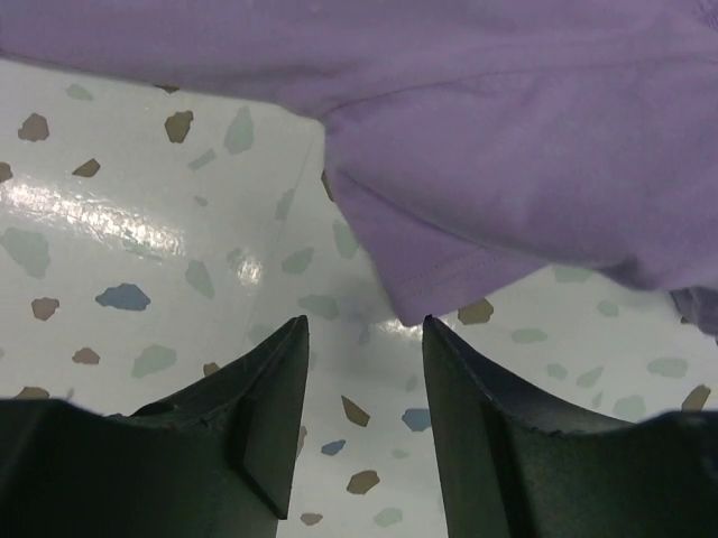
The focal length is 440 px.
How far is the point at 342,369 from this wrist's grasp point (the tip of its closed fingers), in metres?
0.046

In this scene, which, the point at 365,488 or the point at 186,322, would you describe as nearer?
the point at 186,322

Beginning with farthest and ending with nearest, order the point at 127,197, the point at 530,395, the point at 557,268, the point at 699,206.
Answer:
the point at 557,268
the point at 127,197
the point at 699,206
the point at 530,395

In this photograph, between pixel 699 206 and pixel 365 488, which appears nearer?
pixel 699 206

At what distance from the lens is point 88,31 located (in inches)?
5.43

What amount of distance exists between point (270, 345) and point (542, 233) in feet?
0.271

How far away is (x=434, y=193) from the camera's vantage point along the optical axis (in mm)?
149

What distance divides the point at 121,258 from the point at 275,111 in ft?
0.264

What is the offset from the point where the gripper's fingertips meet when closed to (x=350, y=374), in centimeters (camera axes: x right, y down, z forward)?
(-0.6, 2.5, 4.1)

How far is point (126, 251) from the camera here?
166mm

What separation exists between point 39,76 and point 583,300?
0.738 feet

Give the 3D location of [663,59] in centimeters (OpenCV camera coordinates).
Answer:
(9.1, -6.7, 13.4)

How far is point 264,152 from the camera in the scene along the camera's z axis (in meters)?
0.162

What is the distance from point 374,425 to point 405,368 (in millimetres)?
31

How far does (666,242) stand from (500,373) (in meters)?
0.058

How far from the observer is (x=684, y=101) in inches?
5.07

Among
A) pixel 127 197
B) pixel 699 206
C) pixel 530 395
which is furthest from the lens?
pixel 127 197

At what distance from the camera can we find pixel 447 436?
10.8cm

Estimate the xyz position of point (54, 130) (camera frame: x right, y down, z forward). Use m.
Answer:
(-0.110, -0.051, 0.153)

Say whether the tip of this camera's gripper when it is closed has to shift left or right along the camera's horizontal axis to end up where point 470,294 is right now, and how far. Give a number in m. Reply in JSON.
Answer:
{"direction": "right", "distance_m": 0.044}

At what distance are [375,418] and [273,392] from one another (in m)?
0.110

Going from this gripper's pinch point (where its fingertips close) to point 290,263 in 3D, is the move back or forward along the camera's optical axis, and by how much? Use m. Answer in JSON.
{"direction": "forward", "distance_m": 0.025}

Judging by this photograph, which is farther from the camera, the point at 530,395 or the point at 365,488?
the point at 365,488

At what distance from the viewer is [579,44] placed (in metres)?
0.138

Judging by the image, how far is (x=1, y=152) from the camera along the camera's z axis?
6.01 inches

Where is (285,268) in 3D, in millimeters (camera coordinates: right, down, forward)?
(-33, -3, 175)

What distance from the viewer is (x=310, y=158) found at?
6.47 inches
